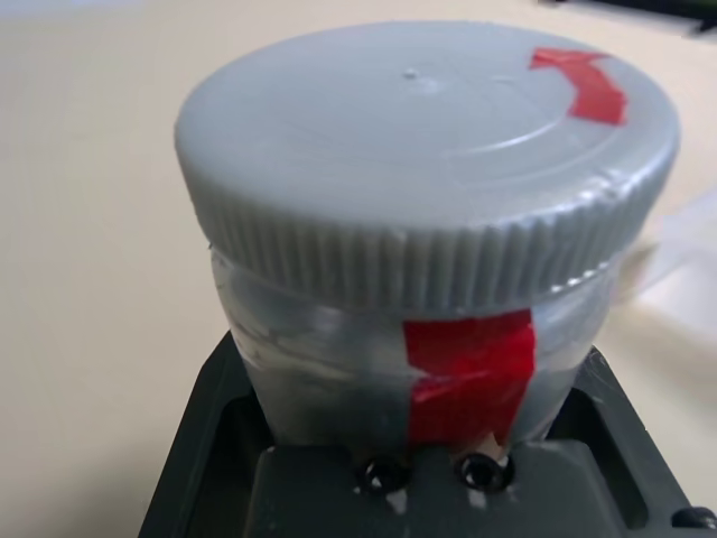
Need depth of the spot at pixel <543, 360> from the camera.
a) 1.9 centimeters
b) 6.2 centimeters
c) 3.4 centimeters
b
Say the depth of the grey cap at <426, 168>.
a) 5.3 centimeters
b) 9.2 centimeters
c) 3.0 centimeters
a
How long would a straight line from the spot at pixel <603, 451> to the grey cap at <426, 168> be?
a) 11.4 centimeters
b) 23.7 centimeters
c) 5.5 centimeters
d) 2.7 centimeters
c
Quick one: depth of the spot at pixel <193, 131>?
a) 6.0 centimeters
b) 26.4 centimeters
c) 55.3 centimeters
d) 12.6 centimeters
a
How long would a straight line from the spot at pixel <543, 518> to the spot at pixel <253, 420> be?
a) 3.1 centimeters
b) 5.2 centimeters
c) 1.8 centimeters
b
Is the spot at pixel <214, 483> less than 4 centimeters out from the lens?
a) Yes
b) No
b
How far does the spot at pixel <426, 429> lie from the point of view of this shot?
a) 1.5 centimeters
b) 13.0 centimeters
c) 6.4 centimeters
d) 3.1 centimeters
c
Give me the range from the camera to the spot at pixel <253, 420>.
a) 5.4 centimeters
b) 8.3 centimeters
b
